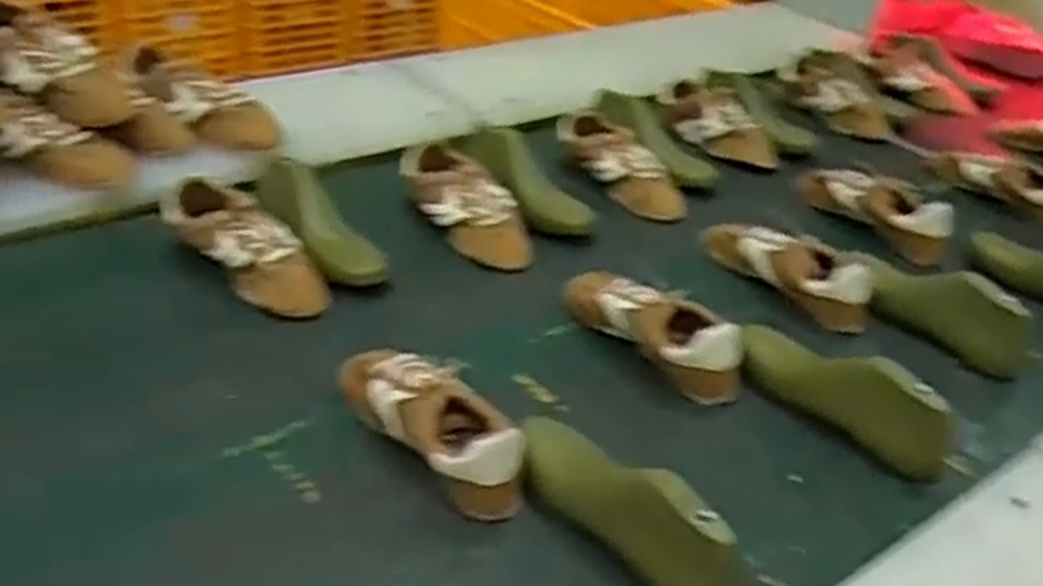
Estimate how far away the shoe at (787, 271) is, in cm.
121.1
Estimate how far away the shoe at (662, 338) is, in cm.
106.7
